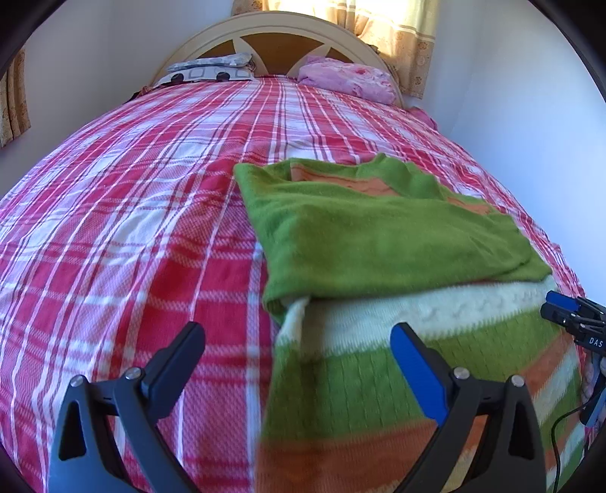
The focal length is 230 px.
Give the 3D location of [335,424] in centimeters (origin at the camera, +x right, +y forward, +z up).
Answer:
(1.9, 9.1, -8.1)

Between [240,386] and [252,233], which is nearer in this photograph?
[240,386]

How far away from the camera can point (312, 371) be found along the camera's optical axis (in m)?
0.109

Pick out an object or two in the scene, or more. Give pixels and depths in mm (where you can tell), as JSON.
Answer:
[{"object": "small knit sweater", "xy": [378, 242], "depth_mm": 162}, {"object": "headboard", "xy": [276, 27]}, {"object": "grey patterned pillow", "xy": [212, 70], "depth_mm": 902}]

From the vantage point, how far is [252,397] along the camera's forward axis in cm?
10.0

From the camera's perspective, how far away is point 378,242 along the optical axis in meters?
0.163

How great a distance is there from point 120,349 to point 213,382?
0.060 meters

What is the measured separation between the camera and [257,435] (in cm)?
8.6

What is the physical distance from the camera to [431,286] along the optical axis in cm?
14.3

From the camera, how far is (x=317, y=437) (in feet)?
0.283

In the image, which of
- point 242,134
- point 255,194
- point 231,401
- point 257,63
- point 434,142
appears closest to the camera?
point 231,401

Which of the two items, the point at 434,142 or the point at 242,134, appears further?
the point at 434,142

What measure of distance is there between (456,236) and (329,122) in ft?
1.329

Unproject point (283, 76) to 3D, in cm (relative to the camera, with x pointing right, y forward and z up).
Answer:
(-7.6, 116.1, 118.6)

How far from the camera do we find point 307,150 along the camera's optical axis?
1.017 ft

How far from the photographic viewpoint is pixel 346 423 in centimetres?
9.1

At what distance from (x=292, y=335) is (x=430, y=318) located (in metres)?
0.090

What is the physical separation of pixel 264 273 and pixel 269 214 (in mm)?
41
